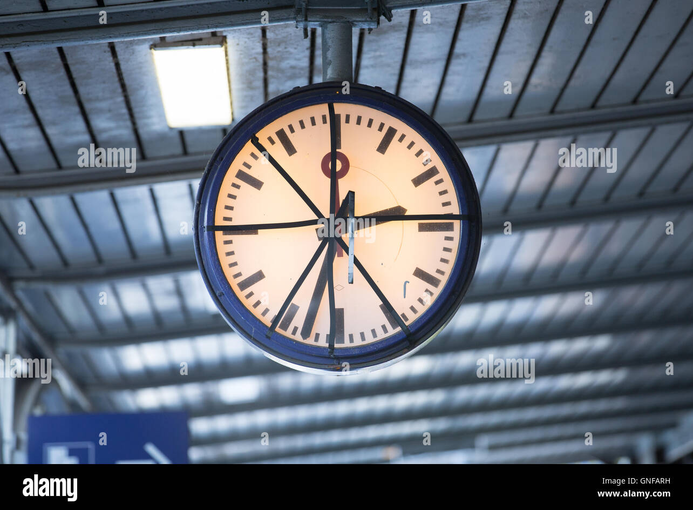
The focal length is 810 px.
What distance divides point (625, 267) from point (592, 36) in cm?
600

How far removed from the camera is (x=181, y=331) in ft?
36.9

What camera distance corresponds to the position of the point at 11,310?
32.1ft

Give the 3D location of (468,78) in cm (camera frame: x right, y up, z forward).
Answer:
(105, 153, 704)

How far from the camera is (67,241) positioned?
8.71 m

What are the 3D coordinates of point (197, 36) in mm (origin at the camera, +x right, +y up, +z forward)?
(-1097, 1611, 6010)

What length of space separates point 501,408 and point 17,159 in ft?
48.2

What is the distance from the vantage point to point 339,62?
408 cm

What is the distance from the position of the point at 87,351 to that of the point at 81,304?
1679 millimetres

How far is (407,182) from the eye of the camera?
3.67 m

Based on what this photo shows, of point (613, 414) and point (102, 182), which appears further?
point (613, 414)

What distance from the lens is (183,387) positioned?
1357cm

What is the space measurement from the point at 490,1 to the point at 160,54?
98.0 inches

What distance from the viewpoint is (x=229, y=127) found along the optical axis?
7.17 metres

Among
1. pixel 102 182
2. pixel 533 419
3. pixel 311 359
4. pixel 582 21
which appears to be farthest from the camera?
pixel 533 419

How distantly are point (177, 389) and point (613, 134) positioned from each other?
333 inches

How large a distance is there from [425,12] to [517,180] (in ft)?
11.0

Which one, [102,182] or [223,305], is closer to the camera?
[223,305]

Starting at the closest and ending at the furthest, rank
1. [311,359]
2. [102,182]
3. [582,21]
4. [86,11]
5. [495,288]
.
[311,359] → [86,11] → [582,21] → [102,182] → [495,288]

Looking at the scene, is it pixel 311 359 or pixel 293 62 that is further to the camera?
pixel 293 62

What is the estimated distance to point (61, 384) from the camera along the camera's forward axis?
484 inches

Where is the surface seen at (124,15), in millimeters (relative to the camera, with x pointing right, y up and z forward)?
(-1360, 1466, 4998)

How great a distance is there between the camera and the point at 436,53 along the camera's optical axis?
260 inches
